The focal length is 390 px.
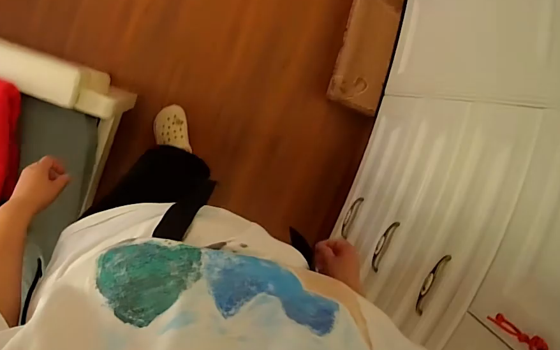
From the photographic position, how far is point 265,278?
0.980 ft

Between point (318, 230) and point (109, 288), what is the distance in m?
1.143

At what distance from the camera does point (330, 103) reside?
4.315ft

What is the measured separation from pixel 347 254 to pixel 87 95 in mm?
579

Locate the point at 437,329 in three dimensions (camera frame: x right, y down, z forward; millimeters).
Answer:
(341, 314, 717)

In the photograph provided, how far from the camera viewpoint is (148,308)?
22.6 centimetres

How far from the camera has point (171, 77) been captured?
3.791 ft

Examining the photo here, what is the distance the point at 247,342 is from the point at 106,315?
88 millimetres

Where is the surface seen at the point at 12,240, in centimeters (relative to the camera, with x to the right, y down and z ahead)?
(-30.4, 8.8, 37.8)

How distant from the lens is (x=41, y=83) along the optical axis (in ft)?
2.110

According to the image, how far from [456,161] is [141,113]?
91.4cm

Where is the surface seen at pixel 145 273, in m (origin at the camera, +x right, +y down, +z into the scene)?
(-0.087, 0.068, 0.249)

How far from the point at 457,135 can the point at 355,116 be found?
500mm

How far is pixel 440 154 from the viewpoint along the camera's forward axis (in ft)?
3.027

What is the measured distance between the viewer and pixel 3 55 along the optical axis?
0.621 meters

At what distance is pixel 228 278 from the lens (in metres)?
0.276

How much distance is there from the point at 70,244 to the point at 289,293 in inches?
11.00

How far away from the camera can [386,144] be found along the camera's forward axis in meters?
1.192
